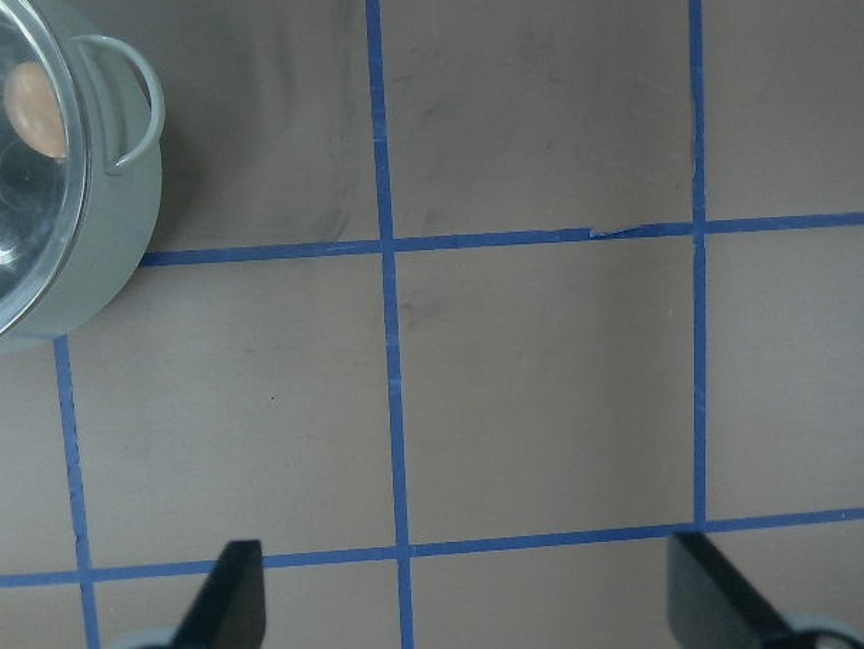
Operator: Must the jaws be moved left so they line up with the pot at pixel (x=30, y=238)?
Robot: yes
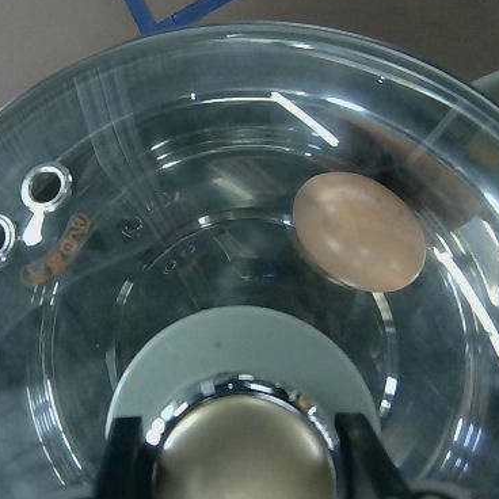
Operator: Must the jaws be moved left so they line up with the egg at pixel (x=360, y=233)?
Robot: no
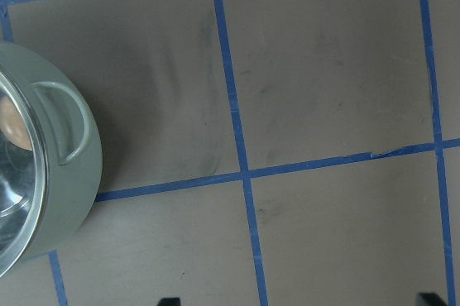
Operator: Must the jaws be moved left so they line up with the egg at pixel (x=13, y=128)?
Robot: yes
